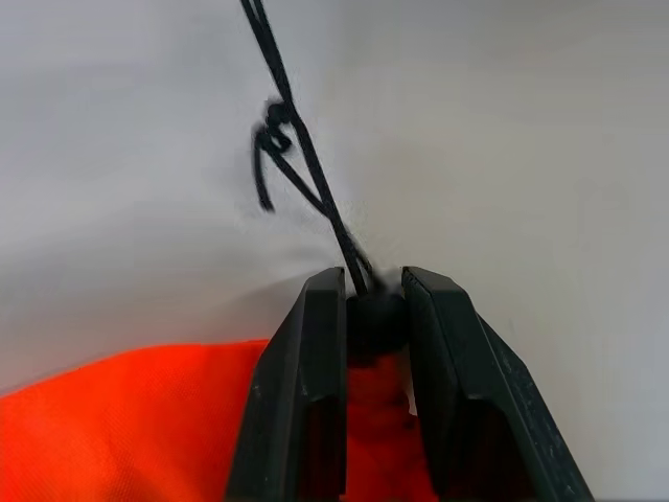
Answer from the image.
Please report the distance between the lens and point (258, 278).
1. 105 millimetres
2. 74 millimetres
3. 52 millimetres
1

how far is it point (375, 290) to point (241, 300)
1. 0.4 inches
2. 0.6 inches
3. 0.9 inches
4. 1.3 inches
4

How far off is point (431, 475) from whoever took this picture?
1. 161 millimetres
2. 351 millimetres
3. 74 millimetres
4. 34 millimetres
3

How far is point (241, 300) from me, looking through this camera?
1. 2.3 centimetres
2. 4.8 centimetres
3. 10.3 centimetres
3

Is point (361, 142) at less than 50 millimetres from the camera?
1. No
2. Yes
1

